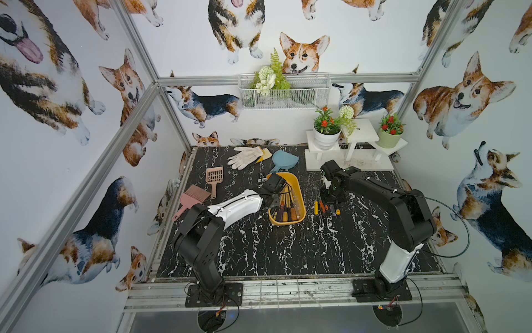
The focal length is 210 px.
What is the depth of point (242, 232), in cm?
90.7
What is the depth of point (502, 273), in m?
0.630
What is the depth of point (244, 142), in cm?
127.0
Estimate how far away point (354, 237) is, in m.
0.890
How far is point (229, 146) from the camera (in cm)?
126.4
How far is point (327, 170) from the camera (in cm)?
79.3
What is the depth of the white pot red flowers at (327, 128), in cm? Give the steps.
Edge pixels: (327, 107), (327, 149)
Actual size ≈ 19.4 cm
Size in the image = 149 - 107 = 42 px
Depth = focal length · actual size / size in the image = 210 · 19.4 / 42 = 97.0 cm
